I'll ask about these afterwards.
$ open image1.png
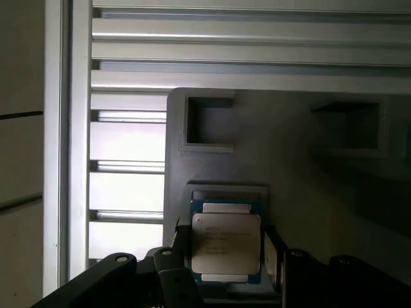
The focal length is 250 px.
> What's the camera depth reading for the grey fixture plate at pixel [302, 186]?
7.5 inches
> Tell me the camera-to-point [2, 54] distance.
39.3 inches
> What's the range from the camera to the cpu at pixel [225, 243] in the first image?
6.1 inches
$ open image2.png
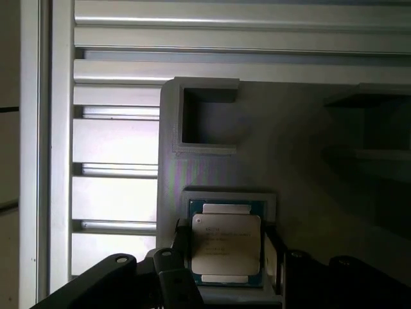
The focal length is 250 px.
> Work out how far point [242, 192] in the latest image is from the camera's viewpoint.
6.3 inches
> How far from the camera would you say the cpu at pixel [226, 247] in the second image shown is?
6.1 inches
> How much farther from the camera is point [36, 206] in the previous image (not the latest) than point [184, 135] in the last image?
34.7 inches
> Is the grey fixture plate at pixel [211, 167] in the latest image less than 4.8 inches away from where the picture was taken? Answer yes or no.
no
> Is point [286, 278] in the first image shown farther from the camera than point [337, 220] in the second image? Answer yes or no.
no
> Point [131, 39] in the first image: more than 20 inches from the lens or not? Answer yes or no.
no
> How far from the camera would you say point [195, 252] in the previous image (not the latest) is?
6.1 inches
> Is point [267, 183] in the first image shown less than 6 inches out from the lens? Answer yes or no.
no
